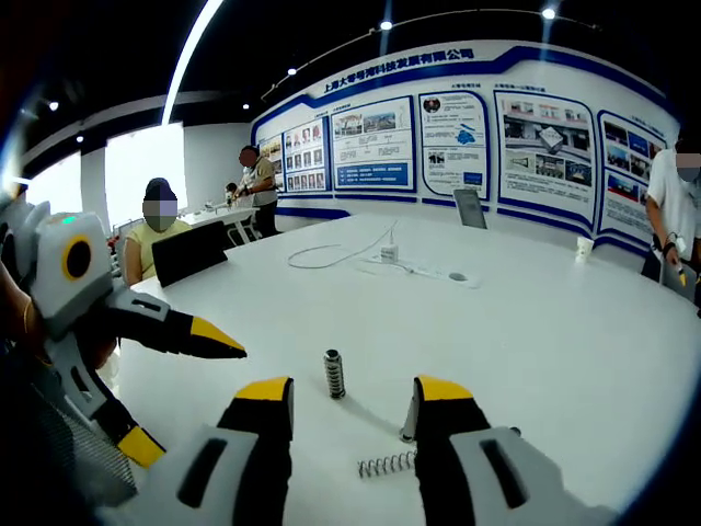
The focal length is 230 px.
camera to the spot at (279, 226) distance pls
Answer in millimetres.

Approx. 4163 mm

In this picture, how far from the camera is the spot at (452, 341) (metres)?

Approx. 0.271 m

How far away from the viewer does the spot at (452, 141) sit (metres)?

Approx. 1.754 m

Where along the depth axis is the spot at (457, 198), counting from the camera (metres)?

Approx. 1.131 m

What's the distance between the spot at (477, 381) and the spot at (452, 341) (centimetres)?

Approx. 7.4 cm

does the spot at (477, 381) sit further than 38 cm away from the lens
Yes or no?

No

